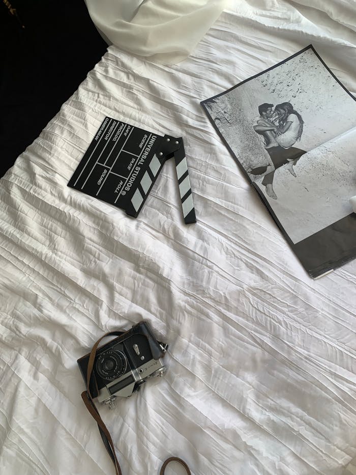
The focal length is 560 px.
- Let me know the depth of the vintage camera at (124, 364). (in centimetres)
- Approximately 95.7 cm.
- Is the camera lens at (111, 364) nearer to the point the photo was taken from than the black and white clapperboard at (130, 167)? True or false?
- True.
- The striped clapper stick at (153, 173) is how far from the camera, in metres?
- Approximately 1.084 m.
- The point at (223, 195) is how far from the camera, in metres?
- Approximately 1.029 m.
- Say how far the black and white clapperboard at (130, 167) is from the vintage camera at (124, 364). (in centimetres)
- Approximately 39.1 cm.
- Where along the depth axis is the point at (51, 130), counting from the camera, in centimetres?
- Approximately 116.6 cm.
